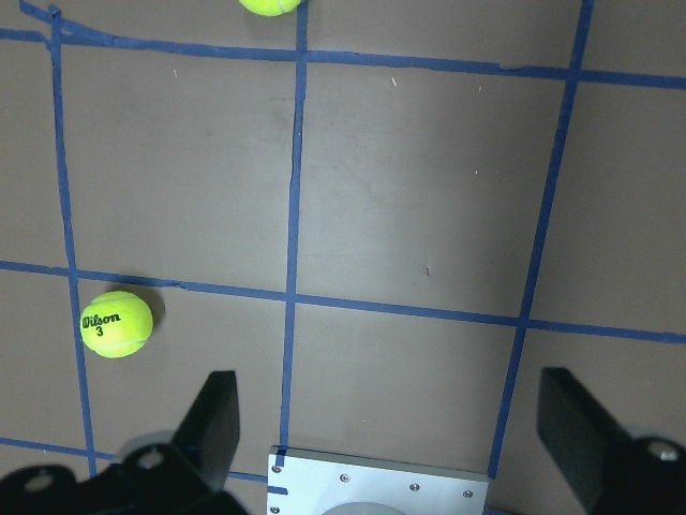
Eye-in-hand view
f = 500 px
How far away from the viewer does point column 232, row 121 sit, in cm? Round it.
about 47 cm
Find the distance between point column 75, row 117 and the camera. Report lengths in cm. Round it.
about 49 cm
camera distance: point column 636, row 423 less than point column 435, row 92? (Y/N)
N
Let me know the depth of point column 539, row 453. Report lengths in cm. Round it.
about 55 cm
